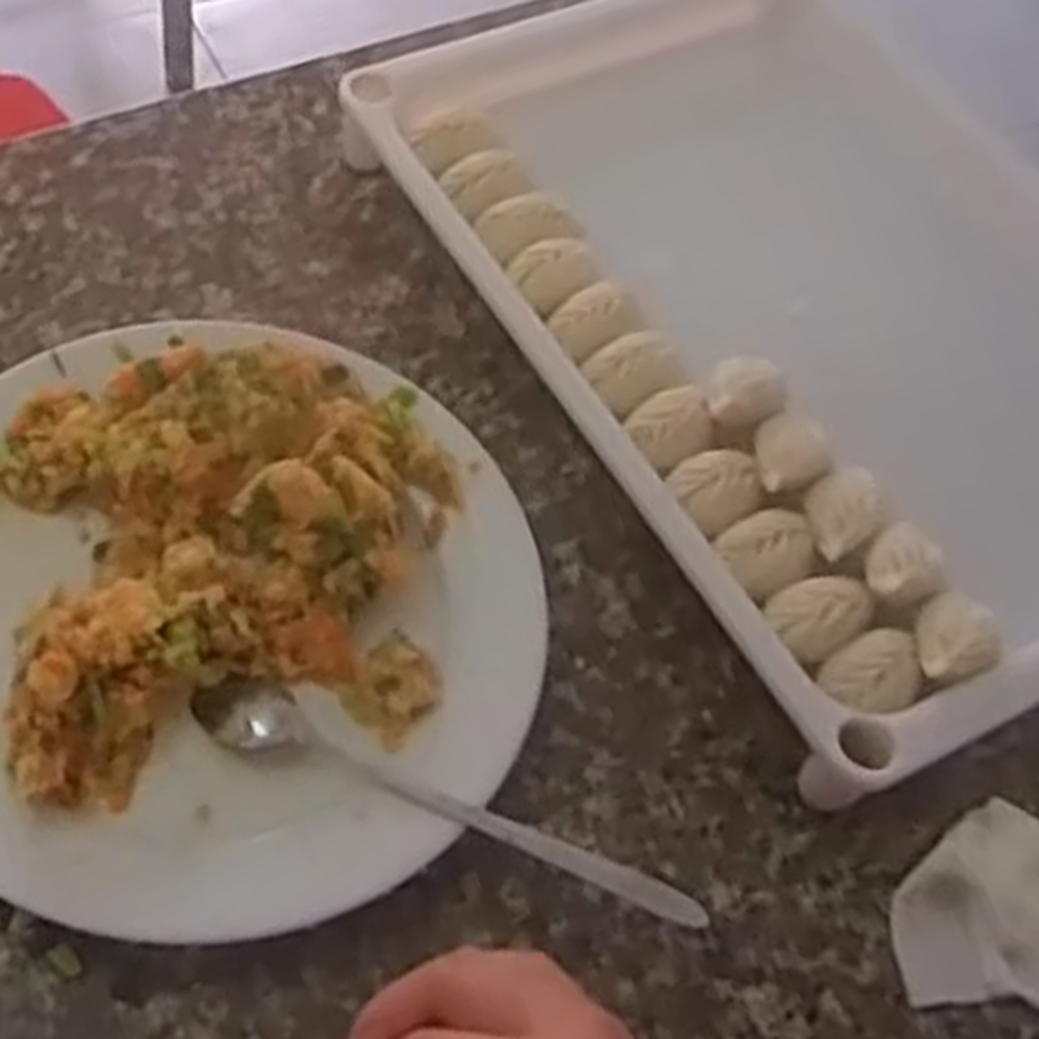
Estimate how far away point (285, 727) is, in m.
0.47
